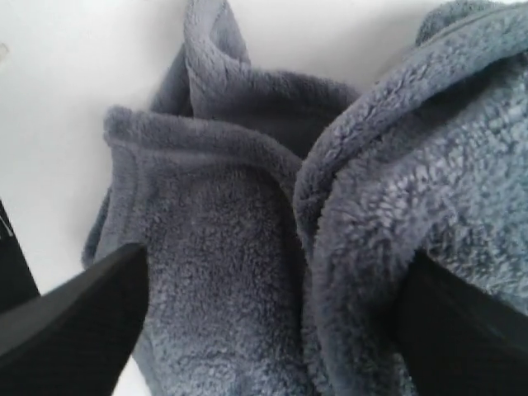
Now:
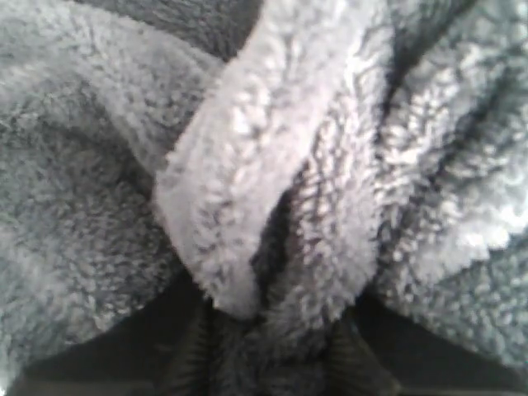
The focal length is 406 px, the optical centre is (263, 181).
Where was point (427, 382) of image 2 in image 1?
on the gripper
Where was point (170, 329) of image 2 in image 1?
on the gripper
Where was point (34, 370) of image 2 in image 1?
on the gripper
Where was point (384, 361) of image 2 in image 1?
on the gripper
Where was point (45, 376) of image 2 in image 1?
on the gripper
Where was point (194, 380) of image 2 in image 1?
on the gripper
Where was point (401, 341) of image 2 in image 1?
on the gripper
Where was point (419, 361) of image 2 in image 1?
on the gripper
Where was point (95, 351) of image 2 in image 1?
on the gripper
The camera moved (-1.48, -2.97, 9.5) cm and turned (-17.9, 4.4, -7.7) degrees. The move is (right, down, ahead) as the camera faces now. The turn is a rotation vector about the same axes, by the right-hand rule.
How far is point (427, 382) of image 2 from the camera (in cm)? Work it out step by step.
Same point in image 1: it moves with the camera, so can't triangulate
Estimated depth ≈ 5.2 cm
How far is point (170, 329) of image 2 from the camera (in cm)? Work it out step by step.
Same point in image 1: it moves with the camera, so can't triangulate
Estimated depth ≈ 7.1 cm
